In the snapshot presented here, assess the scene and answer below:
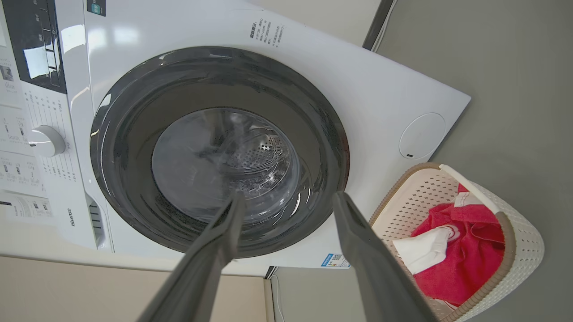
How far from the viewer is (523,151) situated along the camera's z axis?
345mm

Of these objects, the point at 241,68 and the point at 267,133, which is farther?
the point at 267,133

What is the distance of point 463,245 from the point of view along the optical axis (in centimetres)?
33.9

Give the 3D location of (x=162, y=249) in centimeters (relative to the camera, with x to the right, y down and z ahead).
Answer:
(-30.9, 22.3, 53.7)

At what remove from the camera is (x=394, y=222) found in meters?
0.476

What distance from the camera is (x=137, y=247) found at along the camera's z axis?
52.3cm

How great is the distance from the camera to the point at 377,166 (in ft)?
1.558

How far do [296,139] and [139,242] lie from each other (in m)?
0.458

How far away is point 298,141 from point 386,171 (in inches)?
9.09

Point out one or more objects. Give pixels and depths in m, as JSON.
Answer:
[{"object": "basket", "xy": [524, 241], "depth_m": 0.246}]

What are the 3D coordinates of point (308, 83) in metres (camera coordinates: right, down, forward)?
(0.034, -0.116, 0.330)

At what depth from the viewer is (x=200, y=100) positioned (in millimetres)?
340

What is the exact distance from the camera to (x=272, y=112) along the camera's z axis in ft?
1.166

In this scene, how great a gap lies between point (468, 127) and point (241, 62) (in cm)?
45.7

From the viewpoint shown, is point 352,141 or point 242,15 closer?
point 242,15

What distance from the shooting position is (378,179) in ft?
1.626

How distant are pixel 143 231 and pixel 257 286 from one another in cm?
93.9
